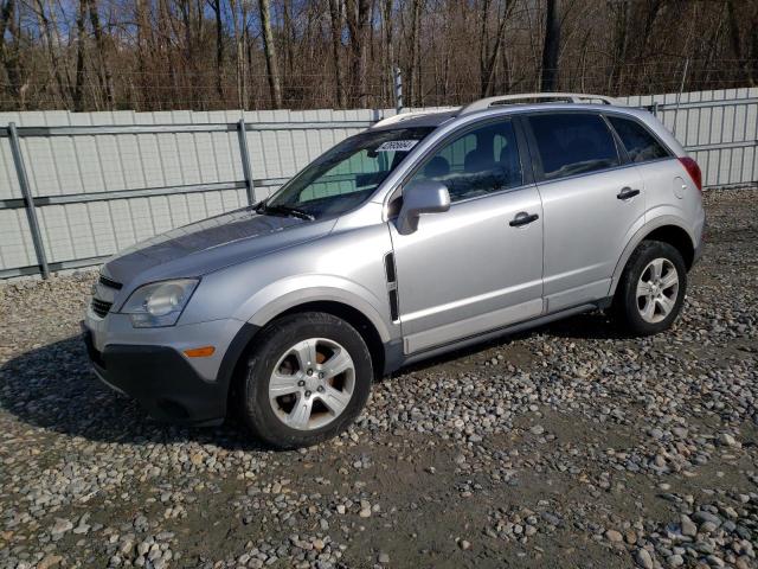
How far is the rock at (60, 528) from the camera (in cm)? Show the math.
Opposite edges: (51, 527), (72, 527)
True span ≈ 9.8 cm
Span in pixels = 72 - 51 = 21 px
Focal length ≈ 550 px
Distance from the camera = focal length × true span / span in pixels = 550 × 9.8 / 21 = 256.7 cm
